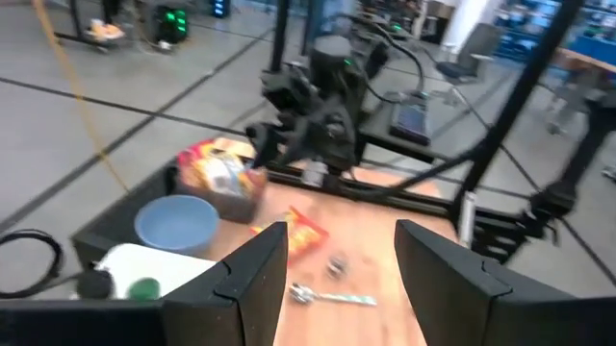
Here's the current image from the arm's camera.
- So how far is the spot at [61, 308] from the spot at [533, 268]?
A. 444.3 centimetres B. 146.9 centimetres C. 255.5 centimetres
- C. 255.5 centimetres
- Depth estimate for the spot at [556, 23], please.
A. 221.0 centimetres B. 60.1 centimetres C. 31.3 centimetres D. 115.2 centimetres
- B. 60.1 centimetres
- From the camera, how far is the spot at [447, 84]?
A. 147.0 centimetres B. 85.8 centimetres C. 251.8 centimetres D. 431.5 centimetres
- D. 431.5 centimetres
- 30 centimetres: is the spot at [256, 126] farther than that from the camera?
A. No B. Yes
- B. Yes
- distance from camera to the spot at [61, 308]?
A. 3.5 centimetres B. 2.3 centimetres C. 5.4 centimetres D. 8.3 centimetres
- A. 3.5 centimetres
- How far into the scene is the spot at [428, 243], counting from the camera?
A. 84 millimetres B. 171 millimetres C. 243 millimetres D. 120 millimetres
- A. 84 millimetres
